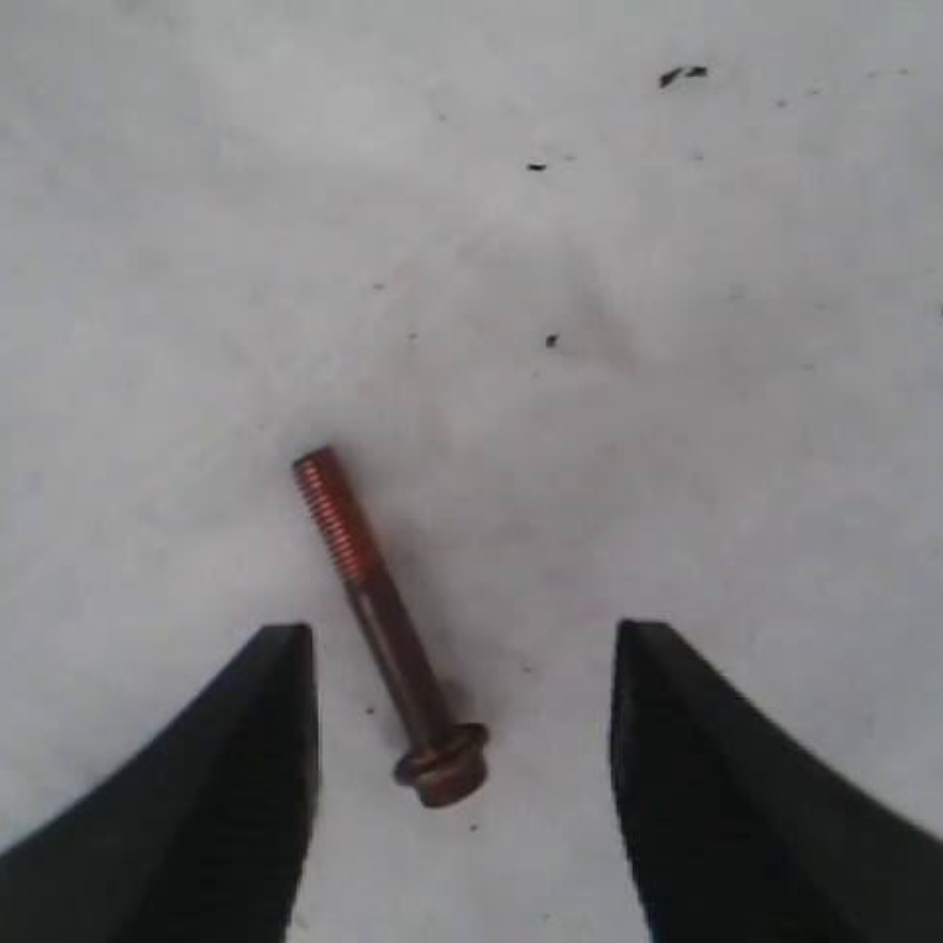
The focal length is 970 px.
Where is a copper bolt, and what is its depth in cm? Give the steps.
Pixel: (444, 767)
Endpoints: (351, 486), (457, 801)
Size in the image = √((457 − 351)² + (801 − 486)²) = 332 px
Actual size ≈ 6.7 cm
Distance = focal length × actual size ÷ size in the image = 970 × 6.7 ÷ 332 = 19.6 cm
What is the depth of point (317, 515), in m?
0.196
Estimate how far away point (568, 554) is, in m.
0.211
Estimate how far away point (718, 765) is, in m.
0.083
